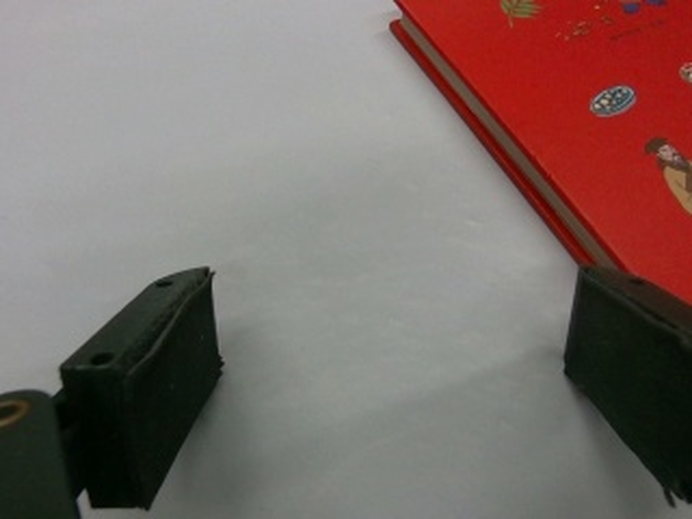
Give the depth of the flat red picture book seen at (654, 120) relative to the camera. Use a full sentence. In this image, the depth of the flat red picture book seen at (654, 120) is roughly 11.9 cm.
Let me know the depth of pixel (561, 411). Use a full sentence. The distance from the camera to pixel (561, 411) comes out to 9.6 cm.
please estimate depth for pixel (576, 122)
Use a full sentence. From the viewpoint of this photo, pixel (576, 122) is 11.9 cm away.
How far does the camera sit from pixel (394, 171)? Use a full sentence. Pixel (394, 171) lies at roughly 12.8 cm from the camera.
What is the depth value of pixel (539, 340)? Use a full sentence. The range from the camera to pixel (539, 340) is 10.3 cm.
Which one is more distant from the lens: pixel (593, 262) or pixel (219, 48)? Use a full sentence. Of the two, pixel (593, 262) and pixel (219, 48), the farther is pixel (219, 48).
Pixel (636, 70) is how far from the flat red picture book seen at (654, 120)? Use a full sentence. Pixel (636, 70) lies at a distance from the flat red picture book seen at (654, 120) of about 1.9 cm.
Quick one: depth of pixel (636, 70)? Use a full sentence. Pixel (636, 70) has a depth from the camera of 12.8 cm.
